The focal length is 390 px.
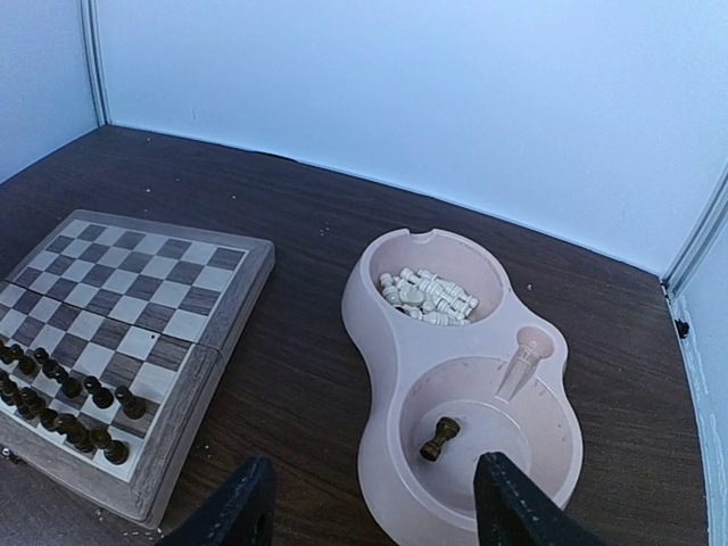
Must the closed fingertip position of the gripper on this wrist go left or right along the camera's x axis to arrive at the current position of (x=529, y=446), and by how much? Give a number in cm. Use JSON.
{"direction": "right", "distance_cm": 11.9}

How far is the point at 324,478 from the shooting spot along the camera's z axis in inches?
9.35

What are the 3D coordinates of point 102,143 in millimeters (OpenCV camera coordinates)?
(-524, -247, 606)

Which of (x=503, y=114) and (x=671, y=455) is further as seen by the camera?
(x=503, y=114)

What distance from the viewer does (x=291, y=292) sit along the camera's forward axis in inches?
14.52

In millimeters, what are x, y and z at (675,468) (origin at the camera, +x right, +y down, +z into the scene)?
(281, 182, 243)

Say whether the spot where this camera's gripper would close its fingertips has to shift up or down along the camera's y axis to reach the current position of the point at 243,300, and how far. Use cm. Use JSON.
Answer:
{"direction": "up", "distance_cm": 2.8}

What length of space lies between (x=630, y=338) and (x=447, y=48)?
1.389 ft

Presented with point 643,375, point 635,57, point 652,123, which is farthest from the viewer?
point 652,123

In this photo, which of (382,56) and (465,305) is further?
(382,56)

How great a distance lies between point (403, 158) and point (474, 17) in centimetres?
23.3

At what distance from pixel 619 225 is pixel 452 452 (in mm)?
436

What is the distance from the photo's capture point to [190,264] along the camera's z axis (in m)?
0.35

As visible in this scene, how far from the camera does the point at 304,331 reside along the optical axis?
0.34 metres

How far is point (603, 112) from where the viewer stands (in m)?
0.41

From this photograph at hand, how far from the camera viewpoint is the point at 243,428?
10.14 inches

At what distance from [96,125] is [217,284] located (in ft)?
2.40

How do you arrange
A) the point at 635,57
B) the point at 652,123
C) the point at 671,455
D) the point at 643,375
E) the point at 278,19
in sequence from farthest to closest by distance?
the point at 278,19
the point at 652,123
the point at 635,57
the point at 643,375
the point at 671,455

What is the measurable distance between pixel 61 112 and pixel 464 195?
2.781 feet

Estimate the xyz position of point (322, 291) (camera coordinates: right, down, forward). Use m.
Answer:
(-0.046, 0.022, 0.375)

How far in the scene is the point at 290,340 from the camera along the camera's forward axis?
32.5 cm

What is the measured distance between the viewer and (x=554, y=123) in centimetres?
44.7

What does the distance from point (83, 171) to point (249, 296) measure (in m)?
0.47

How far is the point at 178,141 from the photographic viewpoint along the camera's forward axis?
618 mm

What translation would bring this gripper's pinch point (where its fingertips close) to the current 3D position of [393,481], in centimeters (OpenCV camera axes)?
(1.2, 6.9, 11.0)

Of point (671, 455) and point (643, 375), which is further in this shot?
point (643, 375)

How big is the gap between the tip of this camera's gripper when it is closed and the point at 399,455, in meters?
0.13
